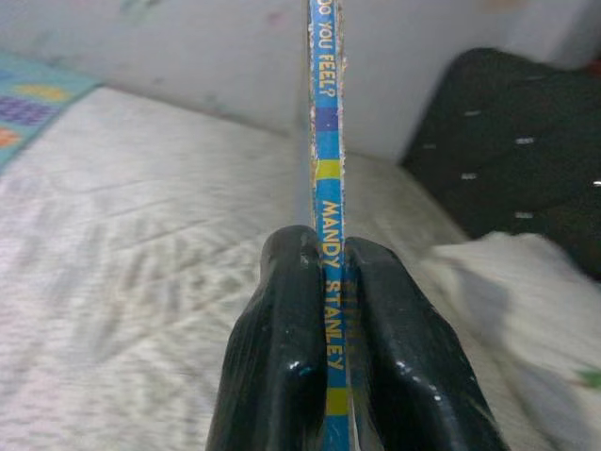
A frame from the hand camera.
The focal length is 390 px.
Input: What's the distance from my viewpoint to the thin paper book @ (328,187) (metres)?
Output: 0.097
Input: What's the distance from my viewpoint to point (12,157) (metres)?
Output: 0.788
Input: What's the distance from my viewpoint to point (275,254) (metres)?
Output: 0.083
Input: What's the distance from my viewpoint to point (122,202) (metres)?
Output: 0.786
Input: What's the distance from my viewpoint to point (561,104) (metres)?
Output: 1.034
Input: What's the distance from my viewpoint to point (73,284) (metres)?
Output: 0.570
